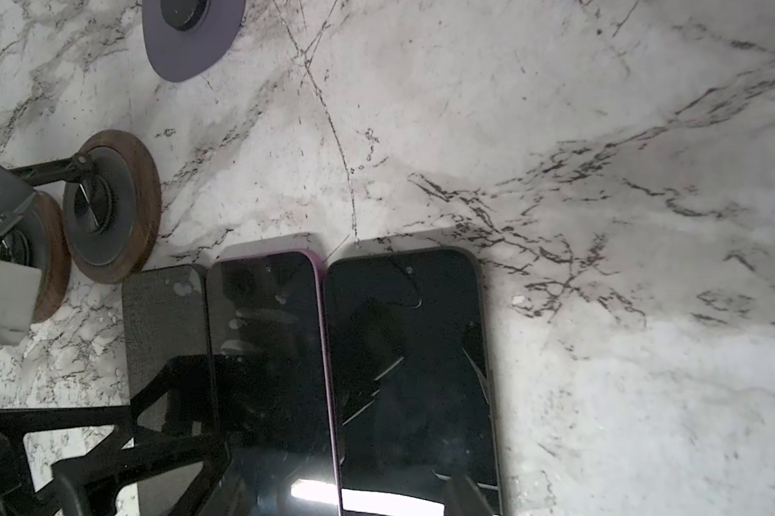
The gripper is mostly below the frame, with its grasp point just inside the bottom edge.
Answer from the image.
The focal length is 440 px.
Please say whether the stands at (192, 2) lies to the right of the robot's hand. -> Nope.
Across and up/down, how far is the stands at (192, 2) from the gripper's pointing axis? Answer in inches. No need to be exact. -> Move 3 inches left and 4 inches up.
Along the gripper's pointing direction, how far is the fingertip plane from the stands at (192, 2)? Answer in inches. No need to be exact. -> 9 inches along the approach axis.
